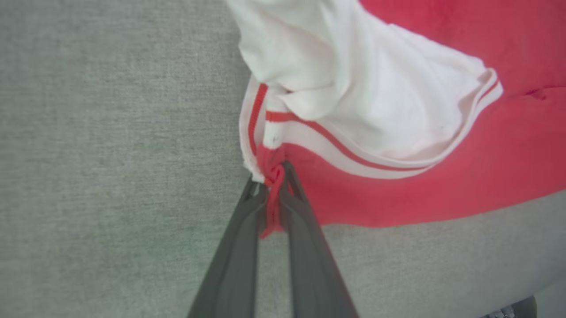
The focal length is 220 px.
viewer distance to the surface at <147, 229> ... 0.108 metres
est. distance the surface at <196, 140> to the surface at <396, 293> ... 0.164 metres
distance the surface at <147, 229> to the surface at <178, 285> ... 0.035 metres
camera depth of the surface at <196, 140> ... 0.112 metres
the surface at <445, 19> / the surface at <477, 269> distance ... 0.191 metres
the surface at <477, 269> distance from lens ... 0.162 metres
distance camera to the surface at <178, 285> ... 0.113 metres
